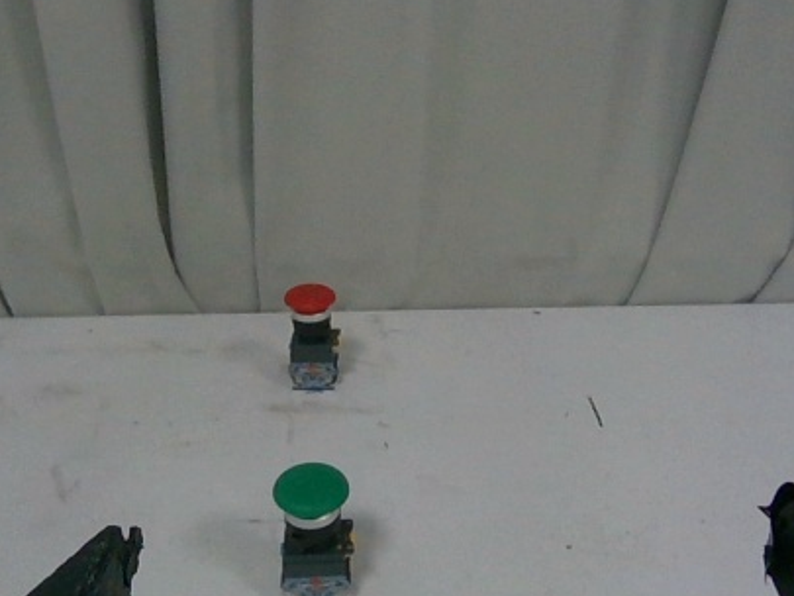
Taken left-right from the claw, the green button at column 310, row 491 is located 0.03 metres left.
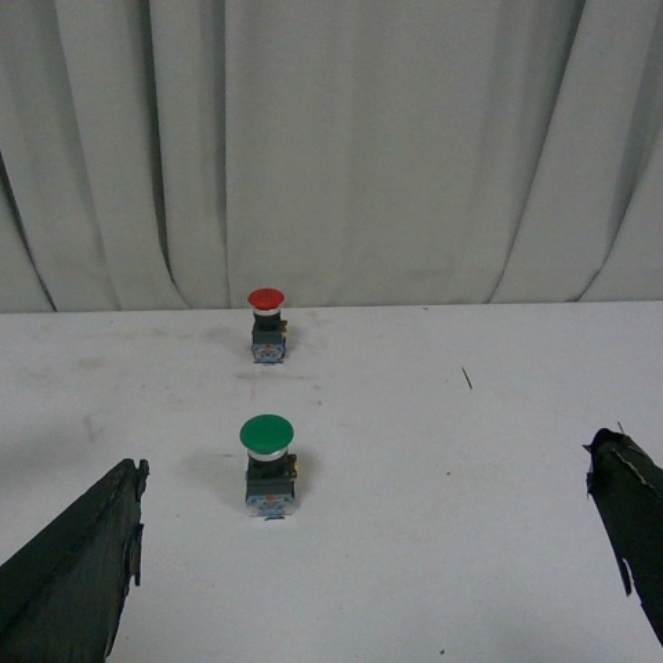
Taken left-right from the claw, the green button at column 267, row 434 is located 0.03 metres left.
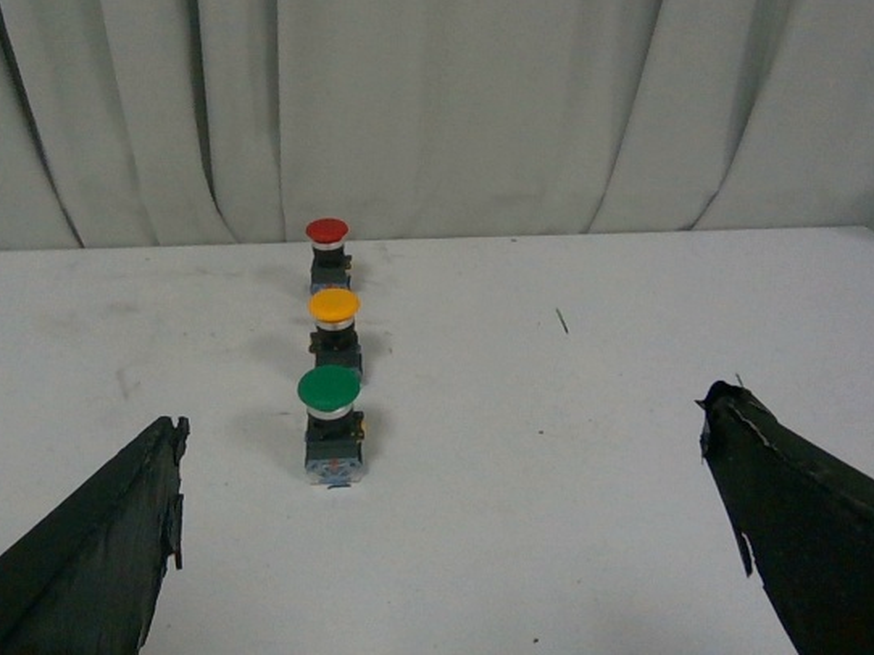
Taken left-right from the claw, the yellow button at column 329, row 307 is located 0.04 metres left.
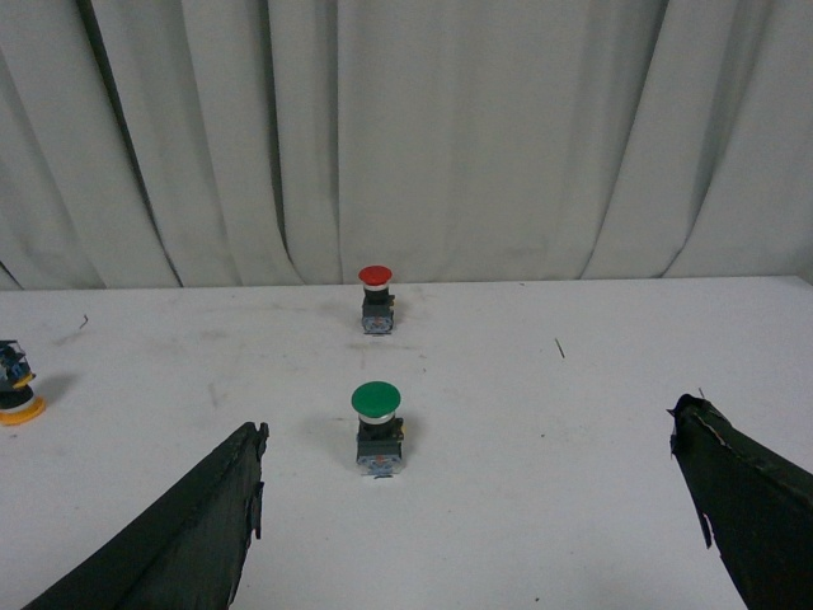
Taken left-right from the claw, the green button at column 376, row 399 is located 0.03 metres left.
